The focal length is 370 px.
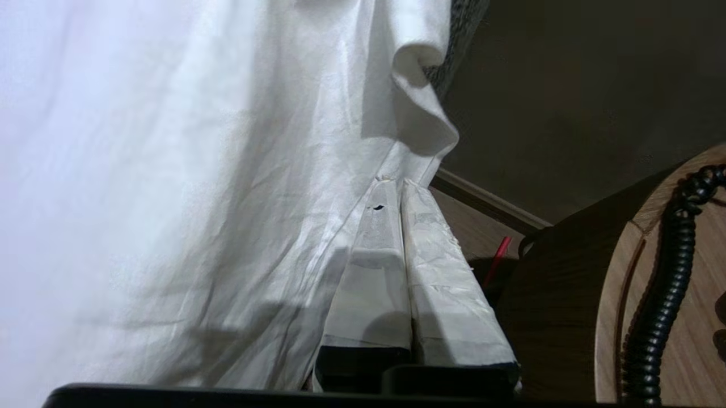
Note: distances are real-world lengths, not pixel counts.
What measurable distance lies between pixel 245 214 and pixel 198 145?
3.6 cm

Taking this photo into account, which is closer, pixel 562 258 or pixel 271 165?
pixel 271 165

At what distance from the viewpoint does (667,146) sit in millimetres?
485

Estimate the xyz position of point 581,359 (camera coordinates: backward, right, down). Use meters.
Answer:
(-0.232, 0.135, 0.096)

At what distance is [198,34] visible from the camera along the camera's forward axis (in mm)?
133

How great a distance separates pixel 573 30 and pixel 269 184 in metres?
0.40

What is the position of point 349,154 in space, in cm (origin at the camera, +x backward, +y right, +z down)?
(-19.2, -0.8, -2.7)

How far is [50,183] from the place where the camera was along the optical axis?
130 mm

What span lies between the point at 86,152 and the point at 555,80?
0.50 meters

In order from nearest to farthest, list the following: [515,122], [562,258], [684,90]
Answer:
[562,258] < [684,90] < [515,122]

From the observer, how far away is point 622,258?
0.23 meters

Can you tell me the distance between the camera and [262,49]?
144 millimetres

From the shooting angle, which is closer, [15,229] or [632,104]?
[15,229]

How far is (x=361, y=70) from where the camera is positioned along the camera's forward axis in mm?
167

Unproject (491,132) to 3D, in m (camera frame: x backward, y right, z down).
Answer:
(-0.631, 0.213, -0.129)

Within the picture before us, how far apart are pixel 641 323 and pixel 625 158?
407 mm

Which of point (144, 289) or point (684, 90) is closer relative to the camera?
point (144, 289)

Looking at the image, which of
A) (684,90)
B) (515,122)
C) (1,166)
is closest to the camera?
(1,166)

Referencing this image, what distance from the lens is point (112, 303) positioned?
137 mm

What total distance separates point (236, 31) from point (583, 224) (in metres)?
0.30

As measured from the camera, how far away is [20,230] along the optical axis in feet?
0.42

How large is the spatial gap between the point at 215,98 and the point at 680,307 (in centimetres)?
29.0

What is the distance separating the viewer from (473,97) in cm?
57.0
